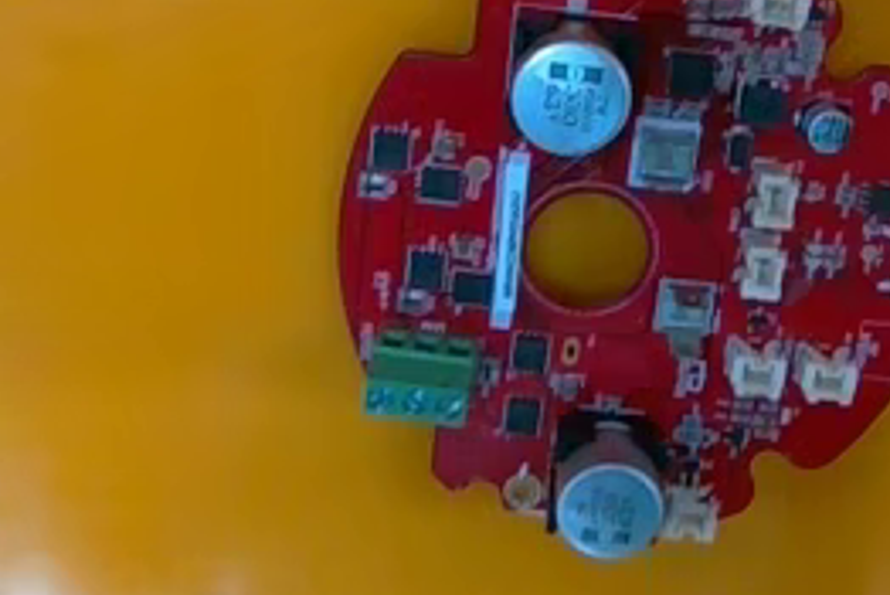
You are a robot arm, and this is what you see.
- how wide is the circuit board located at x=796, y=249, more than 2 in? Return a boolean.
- True
